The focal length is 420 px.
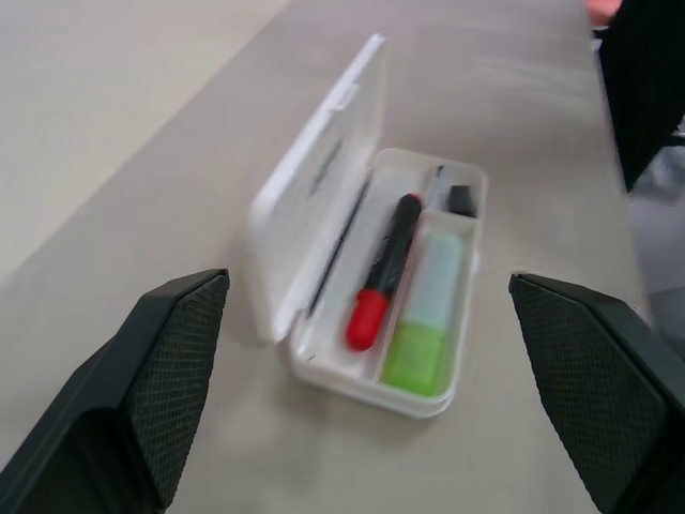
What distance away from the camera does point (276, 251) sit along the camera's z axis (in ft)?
0.565

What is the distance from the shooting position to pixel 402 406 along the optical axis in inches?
7.98

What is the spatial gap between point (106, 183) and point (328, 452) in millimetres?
267

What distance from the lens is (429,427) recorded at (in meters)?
0.201

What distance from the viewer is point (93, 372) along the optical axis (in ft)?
0.200

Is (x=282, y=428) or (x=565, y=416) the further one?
(x=282, y=428)

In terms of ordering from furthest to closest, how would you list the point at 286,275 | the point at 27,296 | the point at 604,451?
1. the point at 27,296
2. the point at 286,275
3. the point at 604,451

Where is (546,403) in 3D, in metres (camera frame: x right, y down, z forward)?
(0.042, 0.029, 0.084)

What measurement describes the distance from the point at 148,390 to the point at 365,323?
167 millimetres

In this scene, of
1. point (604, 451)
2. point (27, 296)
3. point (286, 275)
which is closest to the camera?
point (604, 451)

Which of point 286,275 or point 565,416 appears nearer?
point 565,416

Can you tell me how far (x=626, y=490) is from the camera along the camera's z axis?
0.063 meters

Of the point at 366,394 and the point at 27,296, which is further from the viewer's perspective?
the point at 27,296

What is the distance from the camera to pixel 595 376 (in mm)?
70

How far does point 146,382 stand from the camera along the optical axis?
0.201ft

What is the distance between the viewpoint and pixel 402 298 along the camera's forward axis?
243 millimetres

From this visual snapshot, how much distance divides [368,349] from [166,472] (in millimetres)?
161

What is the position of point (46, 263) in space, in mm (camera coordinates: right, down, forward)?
(-193, 3, 275)

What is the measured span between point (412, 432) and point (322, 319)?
7.4cm

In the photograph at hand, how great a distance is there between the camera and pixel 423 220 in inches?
11.15

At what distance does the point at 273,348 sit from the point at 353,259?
75 millimetres

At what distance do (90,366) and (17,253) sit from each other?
11.20 inches

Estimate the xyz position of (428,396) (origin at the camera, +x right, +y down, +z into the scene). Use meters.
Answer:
(0.042, 0.065, 0.200)
